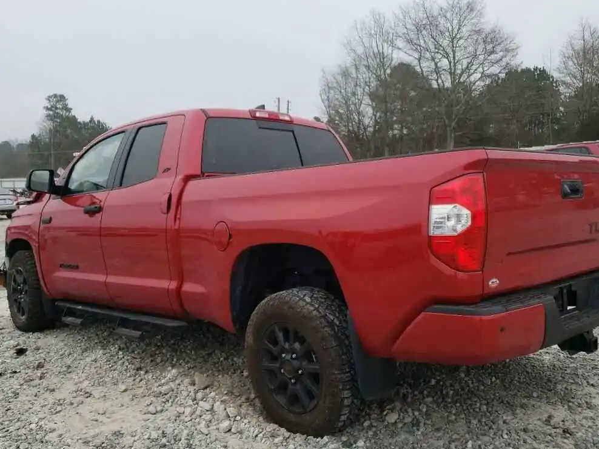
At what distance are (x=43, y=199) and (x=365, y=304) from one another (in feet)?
12.5

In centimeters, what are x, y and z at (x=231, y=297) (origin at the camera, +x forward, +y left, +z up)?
(321, 40, -43)

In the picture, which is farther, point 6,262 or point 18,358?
point 6,262

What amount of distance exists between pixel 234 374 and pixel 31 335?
2429mm

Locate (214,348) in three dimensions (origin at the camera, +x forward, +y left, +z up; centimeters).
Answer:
(435, 68, -99)

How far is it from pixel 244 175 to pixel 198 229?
47 centimetres

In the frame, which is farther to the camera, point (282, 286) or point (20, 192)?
point (20, 192)

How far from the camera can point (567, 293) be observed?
266 centimetres

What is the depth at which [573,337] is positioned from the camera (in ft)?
9.39

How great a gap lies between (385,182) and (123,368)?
8.88 feet

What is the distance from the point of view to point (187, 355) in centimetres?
425

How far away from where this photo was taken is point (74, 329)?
5.31m

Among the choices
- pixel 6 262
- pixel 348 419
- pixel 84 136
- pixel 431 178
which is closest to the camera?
pixel 431 178

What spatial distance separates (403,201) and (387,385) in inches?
38.4

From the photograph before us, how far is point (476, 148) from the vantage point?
91.1 inches

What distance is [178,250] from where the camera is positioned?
348cm

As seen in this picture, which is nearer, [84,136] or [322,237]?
[322,237]

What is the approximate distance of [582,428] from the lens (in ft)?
9.16

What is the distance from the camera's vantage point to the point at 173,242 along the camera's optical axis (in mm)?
3500

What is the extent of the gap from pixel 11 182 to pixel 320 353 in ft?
205

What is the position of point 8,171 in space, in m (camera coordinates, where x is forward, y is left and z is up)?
(73.07, 37.85, 6.91)

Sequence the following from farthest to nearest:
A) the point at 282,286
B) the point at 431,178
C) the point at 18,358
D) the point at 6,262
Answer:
the point at 6,262
the point at 18,358
the point at 282,286
the point at 431,178

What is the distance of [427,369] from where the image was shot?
11.8 feet
